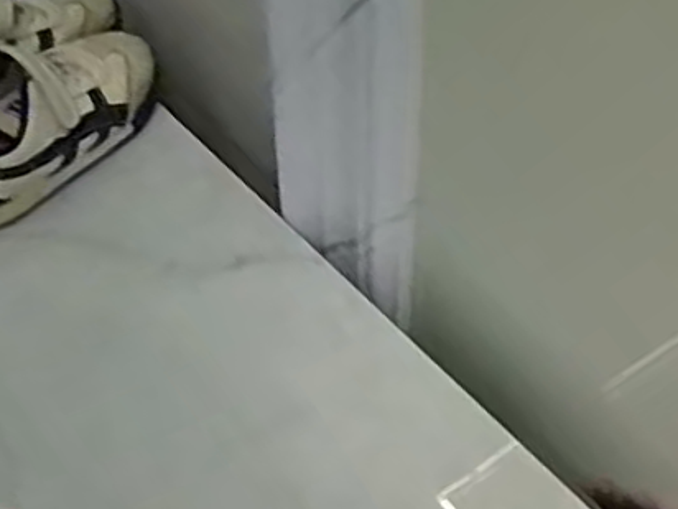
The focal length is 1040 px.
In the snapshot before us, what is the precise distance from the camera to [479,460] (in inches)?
20.90

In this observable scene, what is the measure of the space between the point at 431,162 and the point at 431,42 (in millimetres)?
70

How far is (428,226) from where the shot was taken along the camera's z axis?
0.57m

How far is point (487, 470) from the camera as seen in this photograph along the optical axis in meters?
0.53

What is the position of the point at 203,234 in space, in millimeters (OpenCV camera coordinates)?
(-82, -12, 633)

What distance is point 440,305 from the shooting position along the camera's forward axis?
60.4 cm

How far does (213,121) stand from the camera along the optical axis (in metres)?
0.69

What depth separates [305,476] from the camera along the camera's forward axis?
1.794ft

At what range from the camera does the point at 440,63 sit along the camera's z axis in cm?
50.9

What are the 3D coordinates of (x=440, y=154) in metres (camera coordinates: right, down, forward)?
(0.052, -0.052, 0.542)

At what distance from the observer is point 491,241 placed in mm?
566

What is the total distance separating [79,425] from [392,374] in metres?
0.18

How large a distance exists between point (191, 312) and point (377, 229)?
4.91 inches

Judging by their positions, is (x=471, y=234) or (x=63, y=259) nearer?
(x=471, y=234)

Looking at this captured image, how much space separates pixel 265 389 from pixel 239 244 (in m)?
0.10

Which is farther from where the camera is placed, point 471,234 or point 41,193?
point 41,193

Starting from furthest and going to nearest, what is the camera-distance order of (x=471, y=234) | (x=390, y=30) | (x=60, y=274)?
(x=60, y=274) → (x=471, y=234) → (x=390, y=30)

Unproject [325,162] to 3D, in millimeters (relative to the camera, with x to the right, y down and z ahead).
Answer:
(-8, -52, 597)

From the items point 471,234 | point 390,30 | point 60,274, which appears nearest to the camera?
point 390,30

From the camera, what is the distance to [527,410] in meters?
0.61

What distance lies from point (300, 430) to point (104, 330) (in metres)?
0.14

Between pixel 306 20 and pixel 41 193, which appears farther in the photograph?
pixel 41 193

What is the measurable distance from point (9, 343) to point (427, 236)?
0.27 m
